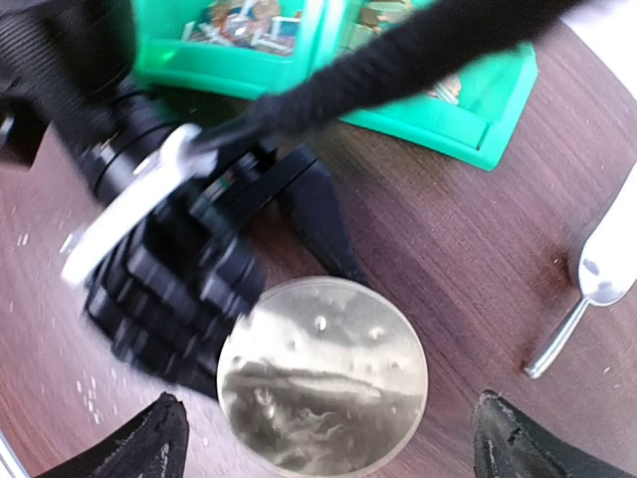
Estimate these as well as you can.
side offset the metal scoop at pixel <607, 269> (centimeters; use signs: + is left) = -20.8
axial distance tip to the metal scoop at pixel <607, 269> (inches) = 4.0
